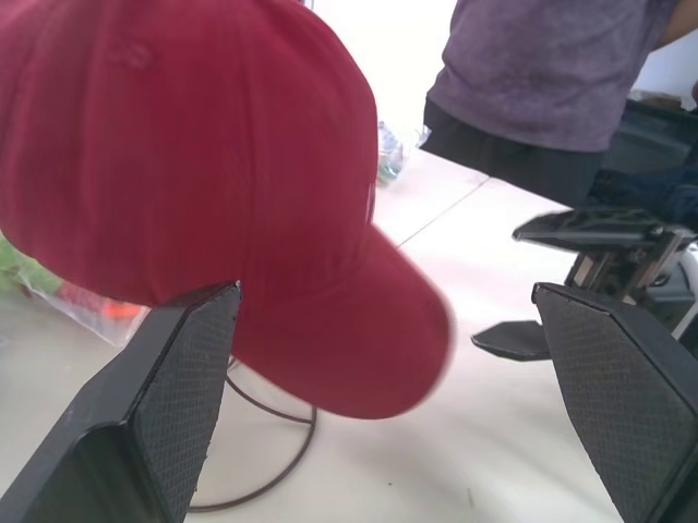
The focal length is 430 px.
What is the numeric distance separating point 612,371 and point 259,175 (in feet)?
0.296

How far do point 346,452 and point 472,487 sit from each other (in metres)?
0.092

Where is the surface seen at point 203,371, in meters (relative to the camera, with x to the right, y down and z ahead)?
(-0.027, 0.020, 0.080)

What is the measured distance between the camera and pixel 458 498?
0.295 metres

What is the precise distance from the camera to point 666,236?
216 millimetres

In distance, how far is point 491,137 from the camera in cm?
87.6

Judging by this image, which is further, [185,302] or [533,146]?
[533,146]

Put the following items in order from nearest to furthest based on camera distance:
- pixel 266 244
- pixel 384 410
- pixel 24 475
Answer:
pixel 24 475
pixel 266 244
pixel 384 410

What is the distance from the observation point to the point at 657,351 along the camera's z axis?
68 millimetres

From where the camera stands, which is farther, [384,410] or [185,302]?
[384,410]

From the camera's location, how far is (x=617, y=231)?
0.217 m

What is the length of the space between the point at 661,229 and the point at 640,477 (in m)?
0.196

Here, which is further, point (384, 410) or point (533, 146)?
point (533, 146)

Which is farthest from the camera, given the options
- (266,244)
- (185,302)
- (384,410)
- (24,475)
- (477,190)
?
(477,190)

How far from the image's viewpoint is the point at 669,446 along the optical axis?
6.2 cm

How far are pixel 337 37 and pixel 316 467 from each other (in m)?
0.277

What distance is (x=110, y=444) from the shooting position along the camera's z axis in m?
0.056

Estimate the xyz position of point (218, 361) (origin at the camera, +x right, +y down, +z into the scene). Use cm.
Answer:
(-2.7, 2.0, 8.9)

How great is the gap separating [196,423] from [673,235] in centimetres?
24.0

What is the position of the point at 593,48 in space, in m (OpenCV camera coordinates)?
(0.438, -0.390, 0.765)

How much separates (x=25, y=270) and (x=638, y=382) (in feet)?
1.419

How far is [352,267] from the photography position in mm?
143

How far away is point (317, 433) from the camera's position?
32.2cm
